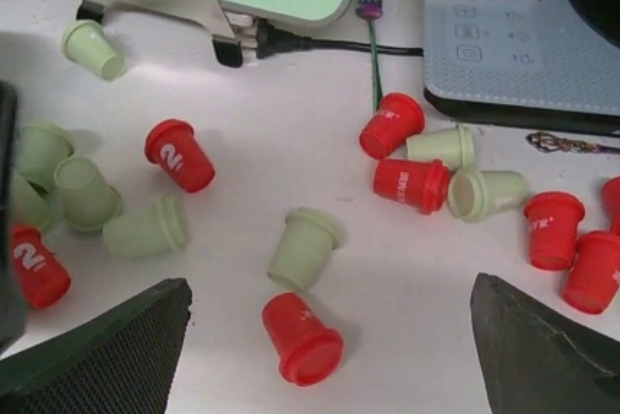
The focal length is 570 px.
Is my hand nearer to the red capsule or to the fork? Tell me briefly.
It would be the red capsule.

